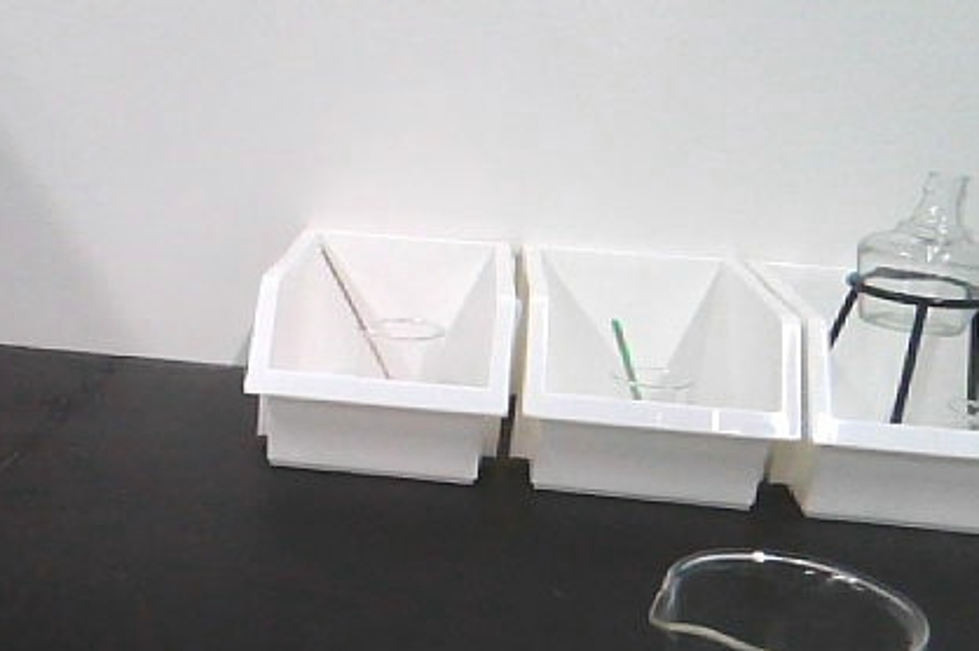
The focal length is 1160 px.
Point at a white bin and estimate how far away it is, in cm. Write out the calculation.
Pixel: (368, 401)
Opposite edges: (252, 345), (509, 365)
Span in pixels = √((509 - 252)² + (365 - 345)²) = 258 px
Physical span ≈ 15.0 cm
Depth = focal length · physical span / span in pixels = 1160 · 15.0 / 258 = 67.4 cm
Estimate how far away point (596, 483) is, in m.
0.696
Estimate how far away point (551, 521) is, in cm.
65.5
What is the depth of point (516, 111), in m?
0.824
